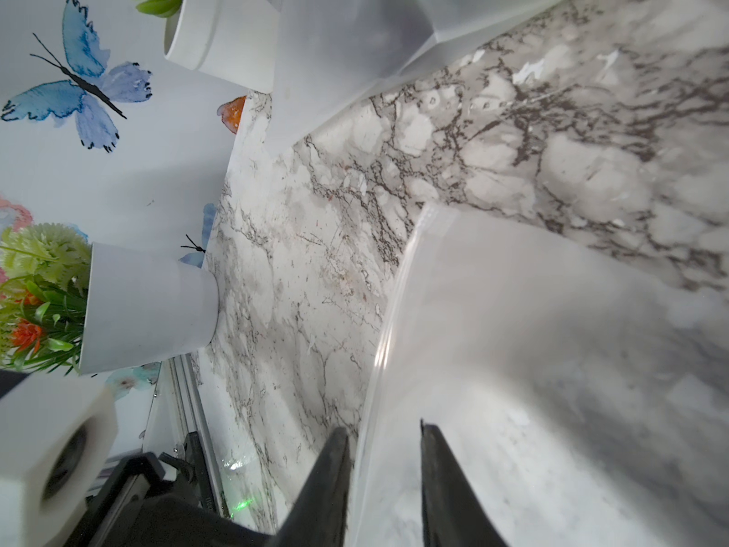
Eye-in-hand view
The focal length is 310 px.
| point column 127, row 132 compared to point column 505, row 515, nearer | Point column 505, row 515 |
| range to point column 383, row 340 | 165 mm |
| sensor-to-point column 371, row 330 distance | 179 mm |
